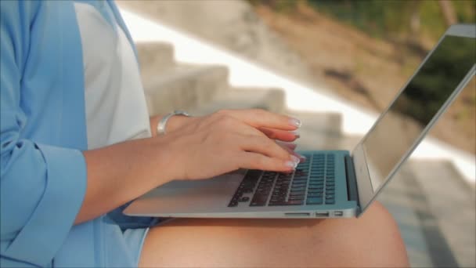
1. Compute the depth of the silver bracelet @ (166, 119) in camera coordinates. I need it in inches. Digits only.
35.7
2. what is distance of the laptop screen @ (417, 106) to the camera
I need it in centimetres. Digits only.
93.4
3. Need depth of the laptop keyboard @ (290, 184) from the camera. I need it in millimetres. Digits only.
818
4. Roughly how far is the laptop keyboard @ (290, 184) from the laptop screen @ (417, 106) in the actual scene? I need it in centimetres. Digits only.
20.4
